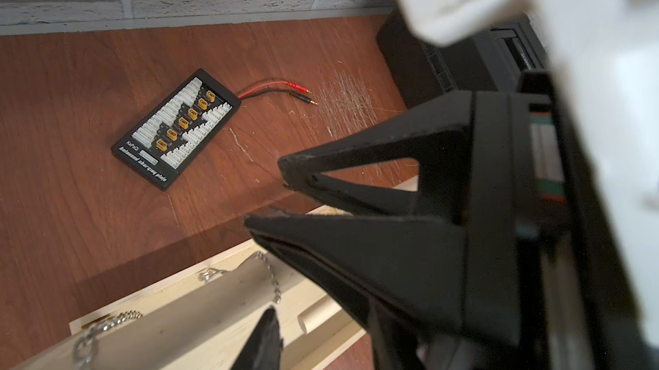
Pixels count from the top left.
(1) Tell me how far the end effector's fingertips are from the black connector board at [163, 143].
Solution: 31.4 centimetres.
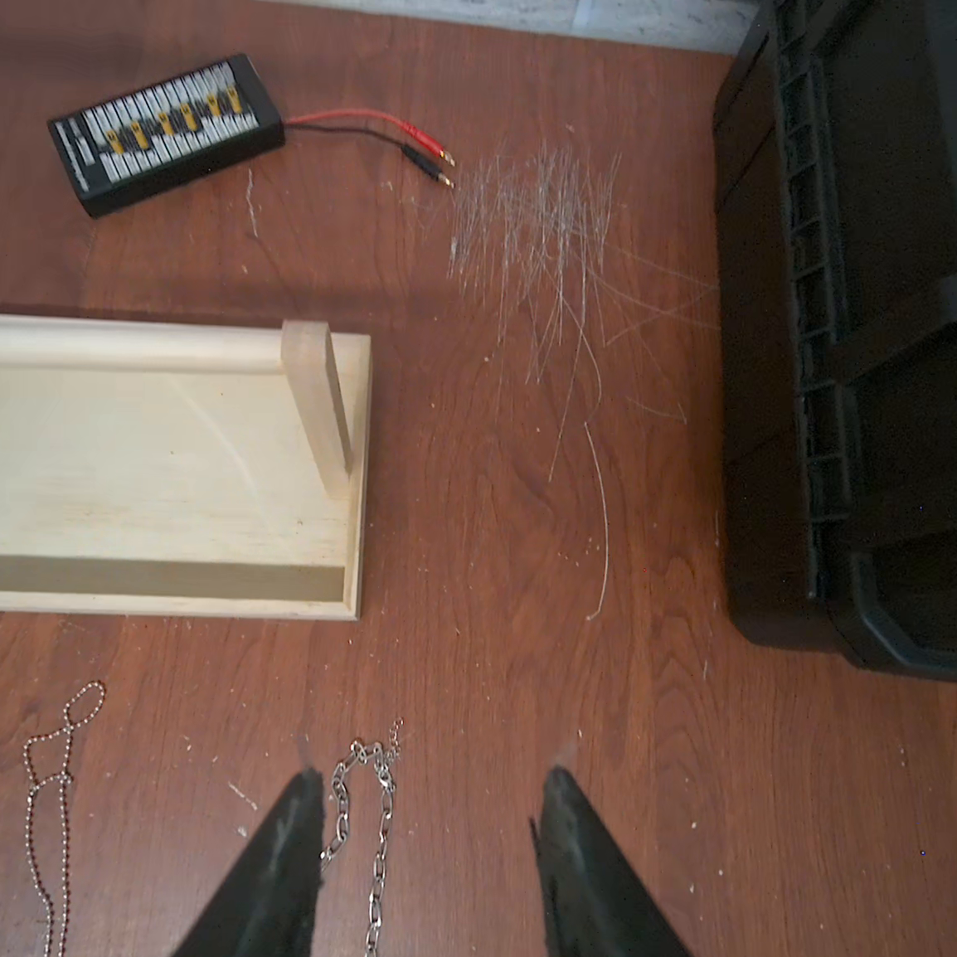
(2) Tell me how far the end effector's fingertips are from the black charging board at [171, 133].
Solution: 43.2 centimetres.
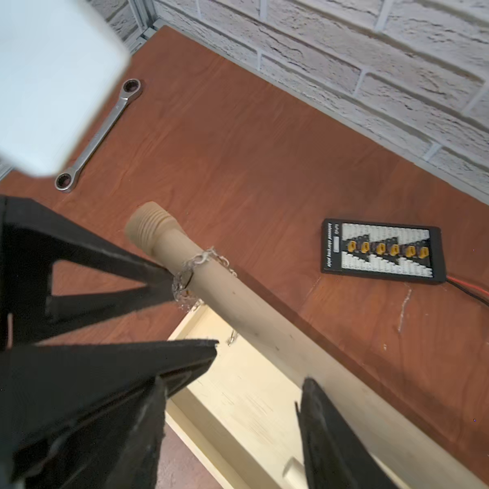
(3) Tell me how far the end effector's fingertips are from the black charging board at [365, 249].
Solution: 30.7 centimetres.
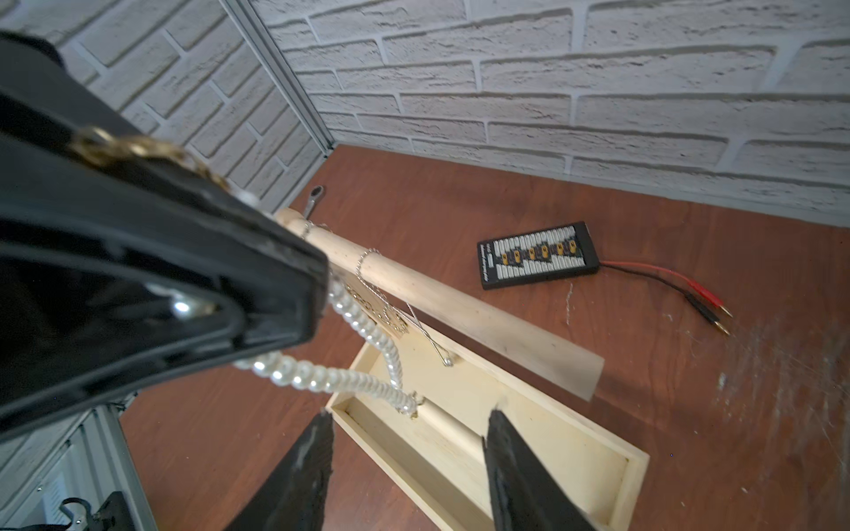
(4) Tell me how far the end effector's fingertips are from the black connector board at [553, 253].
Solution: 35.5 centimetres.
